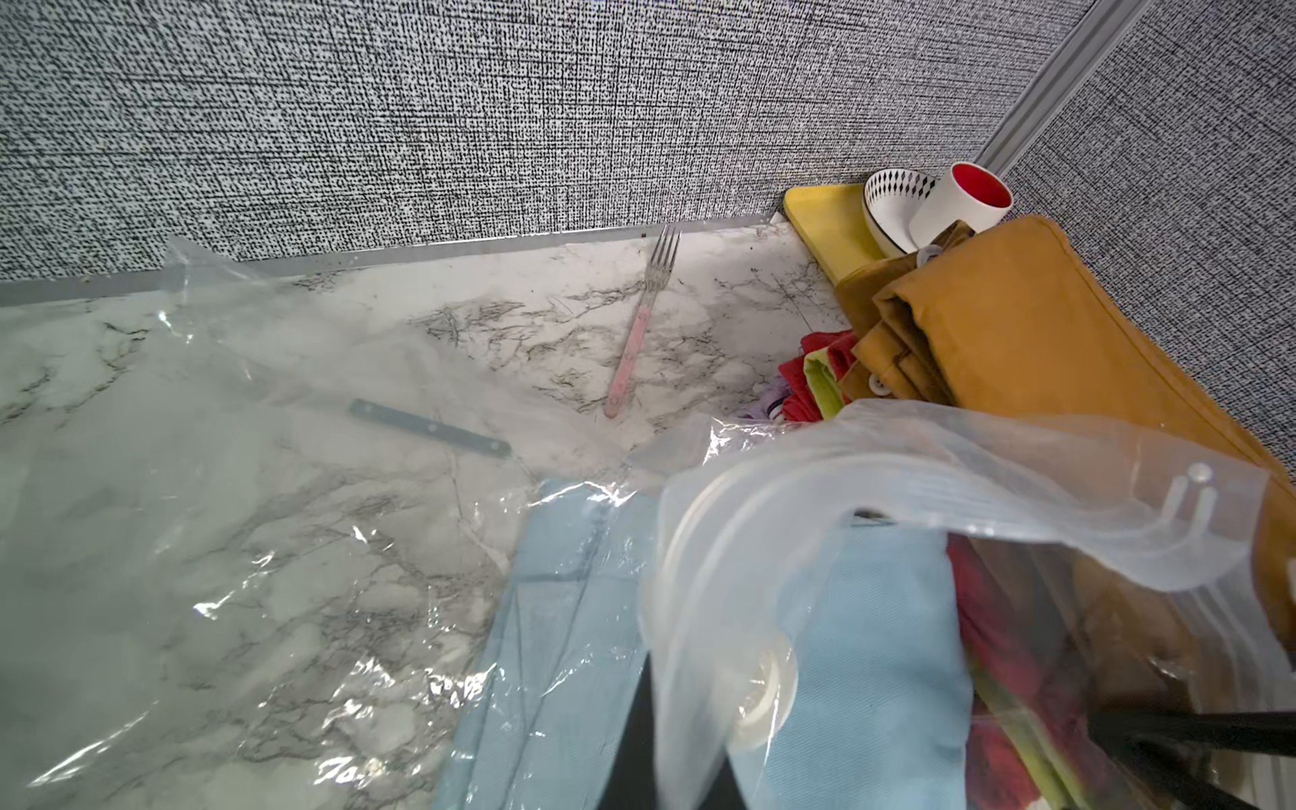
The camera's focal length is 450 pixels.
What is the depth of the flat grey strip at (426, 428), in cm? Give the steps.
Physical size ≈ 11.8 cm
Endpoints: (350, 405), (510, 453)
Size in the image = √((510 - 350)² + (453 - 405)²) = 167 px
Depth = focal length × physical size / size in the image = 450 × 11.8 / 167 = 31.8 cm
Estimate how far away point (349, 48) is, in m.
0.317
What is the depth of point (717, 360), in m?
0.429
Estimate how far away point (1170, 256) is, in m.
0.535
